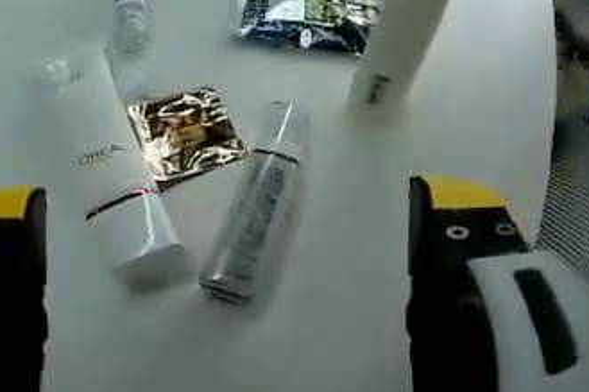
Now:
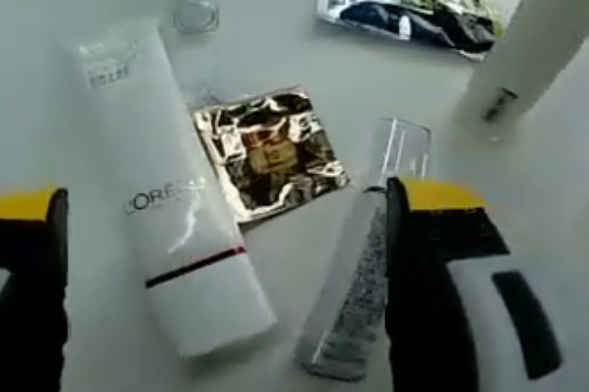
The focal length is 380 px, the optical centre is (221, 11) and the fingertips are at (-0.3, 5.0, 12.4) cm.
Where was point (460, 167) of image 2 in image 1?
[348, 141]
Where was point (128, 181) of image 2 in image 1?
[76, 152]
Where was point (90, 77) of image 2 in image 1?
[51, 83]
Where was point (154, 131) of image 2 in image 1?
[98, 122]
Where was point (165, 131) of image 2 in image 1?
[106, 122]
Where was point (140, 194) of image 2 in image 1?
[84, 155]
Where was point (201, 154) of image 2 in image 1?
[131, 135]
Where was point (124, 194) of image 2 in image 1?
[73, 160]
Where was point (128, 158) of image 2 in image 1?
[76, 138]
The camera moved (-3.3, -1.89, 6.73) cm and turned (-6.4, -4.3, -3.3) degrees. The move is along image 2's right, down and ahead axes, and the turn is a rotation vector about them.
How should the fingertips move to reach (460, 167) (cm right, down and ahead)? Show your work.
Match in image 1: (348, 141)
Lens distortion: too large to triangulate
Depth ≈ 16.7 cm
Right of the camera ≈ 13.3 cm
Down from the camera ≈ 8.6 cm
From the fingertips = (right, down, depth) − fingertips = (13.3, 8.6, 16.7) − (-0.3, 5.0, 12.4) = (13.6, 3.6, 4.3) cm
Between the fingers? no
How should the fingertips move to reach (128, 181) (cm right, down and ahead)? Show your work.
Match in image 1: (76, 152)
Lens distortion: large, but it mostly cancels out here
Corrected for the turn = (76, 152) rotated by (6.4, 4.3, 3.3) degrees = (106, 95)
Shift in y = 95 − 181 = -86 px
Pixels from centre = 95 − 11 = 84 px
Depth = (focal length × move down − pixels from centre × move ahead) ÷ shift = (380 × (-1.89) − 84 × 6.73) ÷ (-86) = (-718.2 − 565.32) ÷ (-86) = -1283.52 ÷ (-86) = 14.9 cm
Right of the camera ≈ -4.0 cm
Down from the camera ≈ 7.3 cm
From the fingertips = (right, down, depth) − fingertips = (-4.0, 7.3, 14.9) − (-0.3, 5.0, 12.4) = (-3.7, 2.3, 2.5) cm
Between the fingers? no
